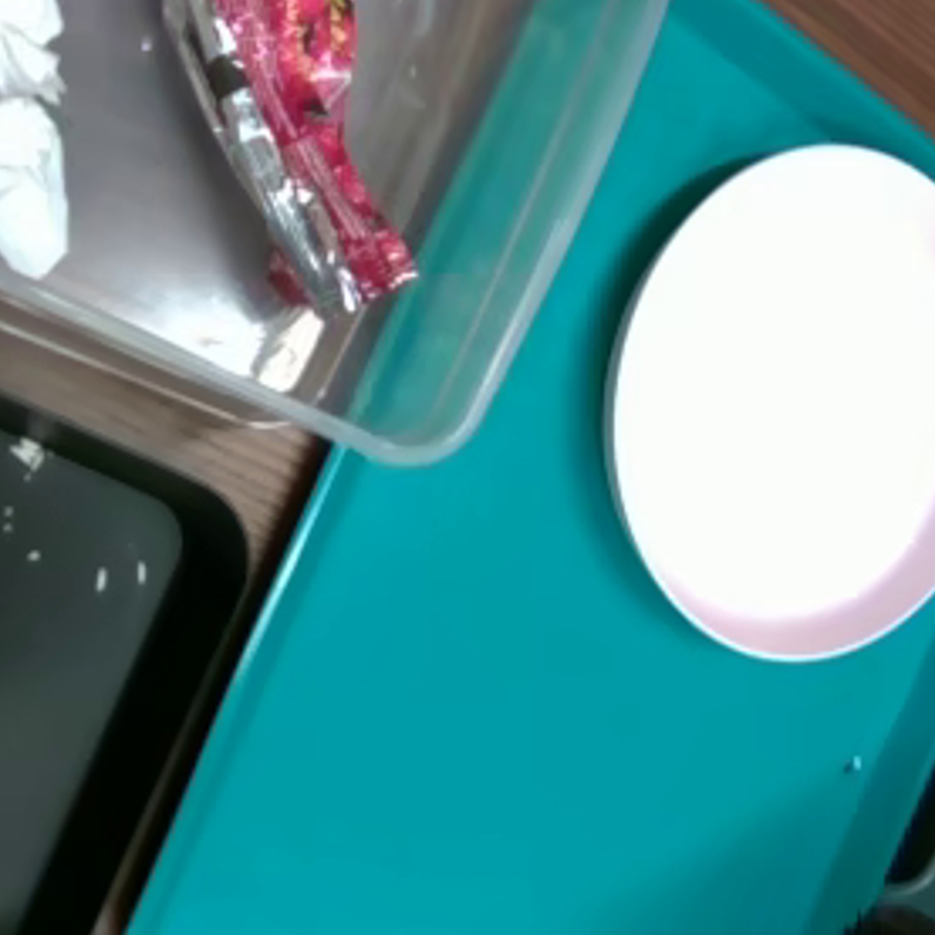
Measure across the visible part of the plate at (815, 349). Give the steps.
True size ~ 18.7 cm
Opposite edges: (810, 146), (810, 656)
Size in pixels = 656 - 146 = 510 px
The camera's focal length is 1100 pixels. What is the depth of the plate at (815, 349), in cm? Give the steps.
Distance = focal length * true size / size in pixels = 1100 * 18.7 / 510 = 40.3 cm
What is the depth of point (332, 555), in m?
0.36
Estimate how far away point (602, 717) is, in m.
0.41
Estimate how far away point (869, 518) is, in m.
0.43
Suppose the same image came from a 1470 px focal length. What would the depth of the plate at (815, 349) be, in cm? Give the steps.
Distance = focal length * true size / size in pixels = 1470 * 18.7 / 510 = 53.9 cm
